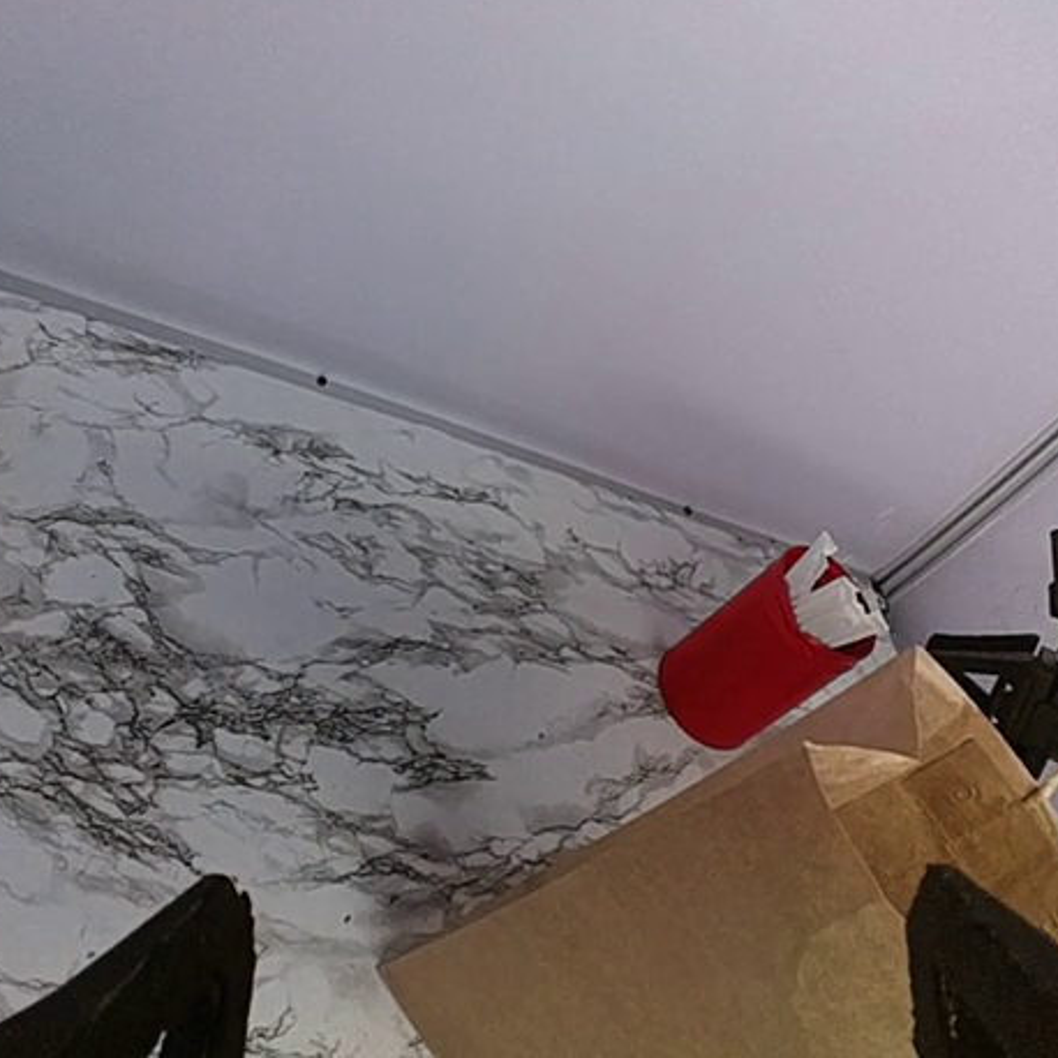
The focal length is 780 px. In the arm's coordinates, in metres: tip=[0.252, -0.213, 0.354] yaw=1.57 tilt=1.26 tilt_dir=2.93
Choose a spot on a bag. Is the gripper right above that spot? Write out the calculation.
Bag: pixel (733, 925)
Where the gripper would land: (214, 1037)
Gap right in the image ≈ 0.114 m
Gap up in the image ≈ 0.033 m
Image right, in the arm's axes = (cos(yaw), sin(yaw)) = (cos(1.57), sin(1.57)) = (0.001, 1.000)
Image up, in the arm's axes = (-sin(yaw), cos(yaw)) = (-1.000, 0.001)
Move = gap right × image right + gap up × image up = 0.114 × (0.001, 1.000) + 0.033 × (-1.000, 0.001) = (-0.033, 0.114) m
Goal = tip + move = (0.252, -0.213) + (-0.033, 0.114) = (0.219, -0.099) m
Distance to move = √((-0.033)² + 0.114²) = 0.119 m
Lined up (within 0.02 m)? 0.119 ≥ 0.02, so no
